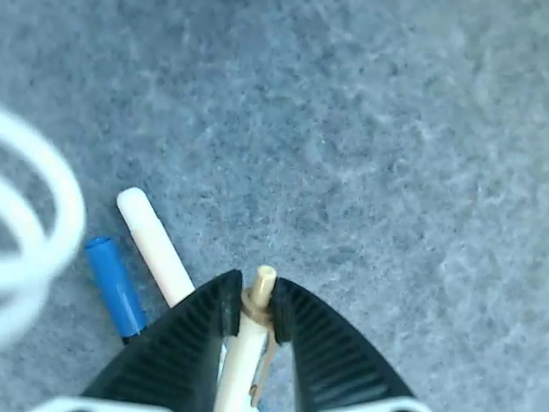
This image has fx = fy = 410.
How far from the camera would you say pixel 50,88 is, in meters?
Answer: 0.159 meters.
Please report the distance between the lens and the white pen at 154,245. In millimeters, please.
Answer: 163 millimeters.
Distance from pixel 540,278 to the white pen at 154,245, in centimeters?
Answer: 16.6 centimeters.
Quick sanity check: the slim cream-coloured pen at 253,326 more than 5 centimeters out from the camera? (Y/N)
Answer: Y.
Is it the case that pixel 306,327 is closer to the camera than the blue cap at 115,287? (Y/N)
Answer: Y.
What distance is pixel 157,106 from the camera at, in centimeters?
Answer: 16.1 centimeters.
